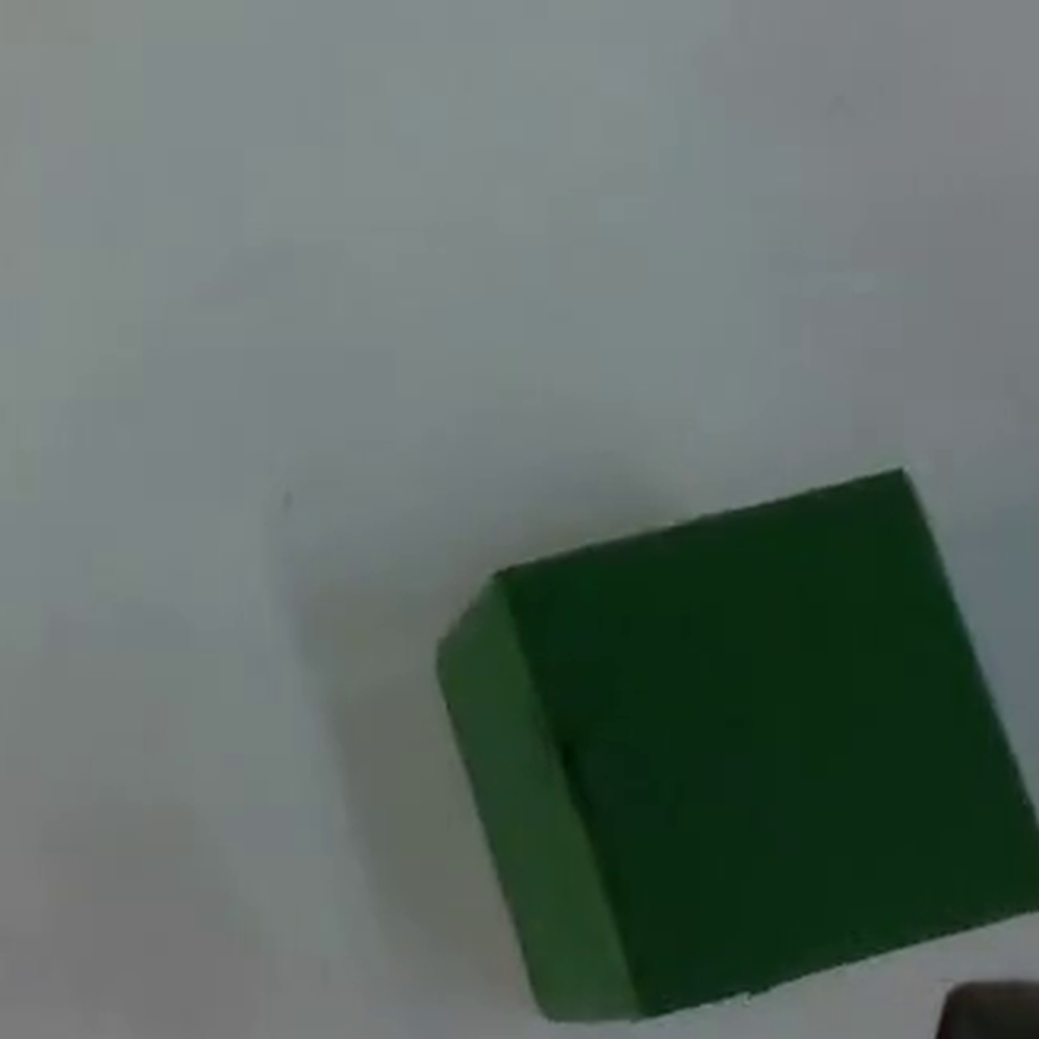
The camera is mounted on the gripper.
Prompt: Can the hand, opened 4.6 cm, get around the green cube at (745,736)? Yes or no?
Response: no

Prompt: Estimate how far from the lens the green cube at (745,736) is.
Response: 21.0 cm

